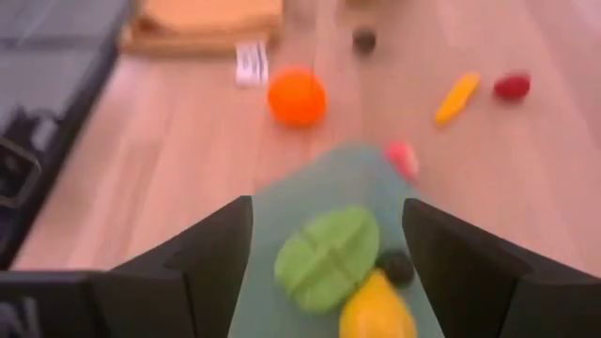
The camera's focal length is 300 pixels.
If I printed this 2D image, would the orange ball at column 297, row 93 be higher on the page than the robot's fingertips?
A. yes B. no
A.
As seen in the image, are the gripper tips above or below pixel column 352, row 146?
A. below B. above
A.
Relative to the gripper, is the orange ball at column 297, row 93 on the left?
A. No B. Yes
B.
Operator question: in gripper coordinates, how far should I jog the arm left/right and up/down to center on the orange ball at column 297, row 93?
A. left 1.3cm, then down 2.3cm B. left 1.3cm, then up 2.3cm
B.
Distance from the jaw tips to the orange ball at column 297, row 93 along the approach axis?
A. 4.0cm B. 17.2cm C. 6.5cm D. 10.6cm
B.
